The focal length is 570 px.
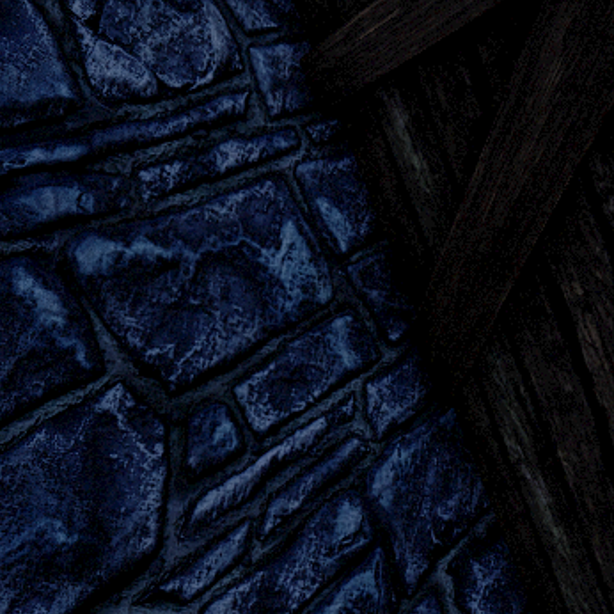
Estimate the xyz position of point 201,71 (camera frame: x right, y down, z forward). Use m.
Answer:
(-0.36, -0.82, 1.95)

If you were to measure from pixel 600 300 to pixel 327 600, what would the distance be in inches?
54.8

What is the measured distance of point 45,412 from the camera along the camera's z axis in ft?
5.13

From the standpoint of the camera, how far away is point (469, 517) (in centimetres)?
252

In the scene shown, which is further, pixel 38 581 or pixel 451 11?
pixel 451 11

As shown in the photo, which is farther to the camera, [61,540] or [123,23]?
[123,23]

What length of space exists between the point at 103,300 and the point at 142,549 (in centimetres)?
74

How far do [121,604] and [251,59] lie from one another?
1839mm

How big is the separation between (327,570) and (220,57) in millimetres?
1868

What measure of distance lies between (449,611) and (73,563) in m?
1.58

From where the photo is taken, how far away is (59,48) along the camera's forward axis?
1677 millimetres

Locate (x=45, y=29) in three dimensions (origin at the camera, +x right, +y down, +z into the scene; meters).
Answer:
(-0.77, -0.82, 1.66)

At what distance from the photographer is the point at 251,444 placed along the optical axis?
6.31 ft

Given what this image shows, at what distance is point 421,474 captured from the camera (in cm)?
237

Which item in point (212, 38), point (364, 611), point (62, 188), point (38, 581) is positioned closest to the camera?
point (38, 581)

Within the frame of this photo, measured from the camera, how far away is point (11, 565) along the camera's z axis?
148 cm

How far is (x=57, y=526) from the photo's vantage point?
1556 mm

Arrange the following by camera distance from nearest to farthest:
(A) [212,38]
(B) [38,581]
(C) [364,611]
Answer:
(B) [38,581] < (A) [212,38] < (C) [364,611]

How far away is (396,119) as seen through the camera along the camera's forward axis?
2.10 metres

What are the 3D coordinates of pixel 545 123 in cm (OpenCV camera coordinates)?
(70, -54, 164)

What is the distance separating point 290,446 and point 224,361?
0.40 m

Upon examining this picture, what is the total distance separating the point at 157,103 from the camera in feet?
6.05

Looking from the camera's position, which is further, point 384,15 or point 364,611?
point 364,611
